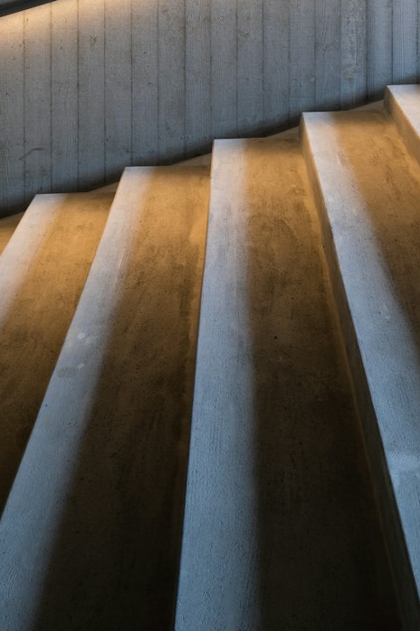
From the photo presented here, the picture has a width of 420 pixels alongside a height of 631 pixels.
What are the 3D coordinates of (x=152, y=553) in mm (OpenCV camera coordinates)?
(-89, 359, 1496)

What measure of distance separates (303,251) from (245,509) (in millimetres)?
1008

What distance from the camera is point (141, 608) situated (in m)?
1.40

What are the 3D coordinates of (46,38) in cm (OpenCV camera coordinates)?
(-60, -102, 343)

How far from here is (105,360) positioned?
203cm

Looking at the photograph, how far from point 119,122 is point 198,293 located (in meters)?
1.35

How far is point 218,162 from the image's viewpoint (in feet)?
10.1

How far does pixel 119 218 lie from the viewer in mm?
2855

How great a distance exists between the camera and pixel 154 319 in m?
2.21

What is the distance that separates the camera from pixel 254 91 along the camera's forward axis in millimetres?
3470

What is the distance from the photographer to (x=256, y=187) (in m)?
2.83

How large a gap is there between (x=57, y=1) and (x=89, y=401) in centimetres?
201

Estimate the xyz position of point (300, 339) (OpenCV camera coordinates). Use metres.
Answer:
(0.18, 0.05, 1.93)

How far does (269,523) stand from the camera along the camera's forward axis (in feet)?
4.69

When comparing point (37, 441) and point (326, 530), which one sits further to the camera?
point (37, 441)

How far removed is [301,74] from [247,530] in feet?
7.83

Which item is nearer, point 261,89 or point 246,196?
point 246,196

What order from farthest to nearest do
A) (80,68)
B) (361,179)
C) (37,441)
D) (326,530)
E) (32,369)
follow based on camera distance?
(80,68) → (361,179) → (32,369) → (37,441) → (326,530)

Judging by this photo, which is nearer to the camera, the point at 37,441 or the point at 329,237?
the point at 37,441

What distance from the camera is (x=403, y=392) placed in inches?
61.4

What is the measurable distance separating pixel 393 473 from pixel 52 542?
1.77 feet

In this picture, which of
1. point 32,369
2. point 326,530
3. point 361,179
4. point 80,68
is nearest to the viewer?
point 326,530

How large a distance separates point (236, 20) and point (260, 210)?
113 centimetres
